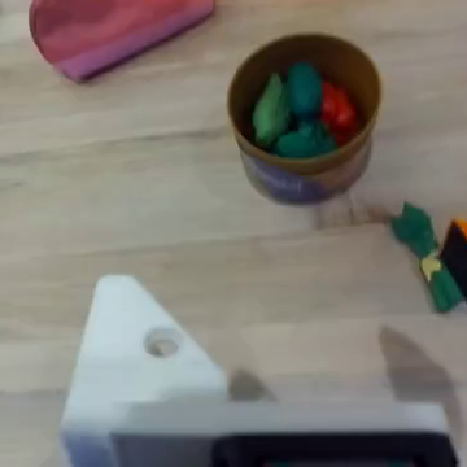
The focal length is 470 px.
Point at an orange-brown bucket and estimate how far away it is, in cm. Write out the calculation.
Pixel: (304, 110)
Edge pixels: (304, 34), (304, 201)
Size in pixels = 201 − 34 = 167 px
Real size ≈ 16.6 cm
Depth = focal length × real size ÷ size in pixels = 470 × 16.6 ÷ 167 = 46.7 cm
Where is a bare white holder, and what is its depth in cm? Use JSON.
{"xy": [134, 357], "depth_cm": 13.6}
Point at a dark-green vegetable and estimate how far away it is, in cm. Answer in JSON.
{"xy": [426, 253], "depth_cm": 46.3}
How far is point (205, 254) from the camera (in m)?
0.514
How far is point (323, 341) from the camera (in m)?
0.453
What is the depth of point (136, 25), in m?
0.602
